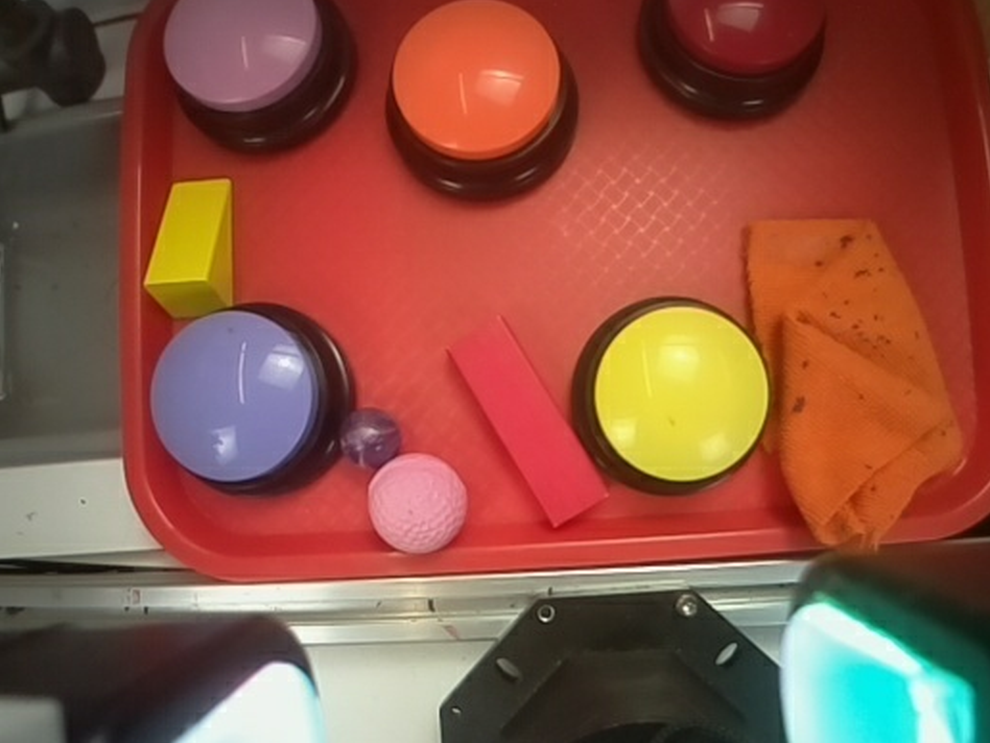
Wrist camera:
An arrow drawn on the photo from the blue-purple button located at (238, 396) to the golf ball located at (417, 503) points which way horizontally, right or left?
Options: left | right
right
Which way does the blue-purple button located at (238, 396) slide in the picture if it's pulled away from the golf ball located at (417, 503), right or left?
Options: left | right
left
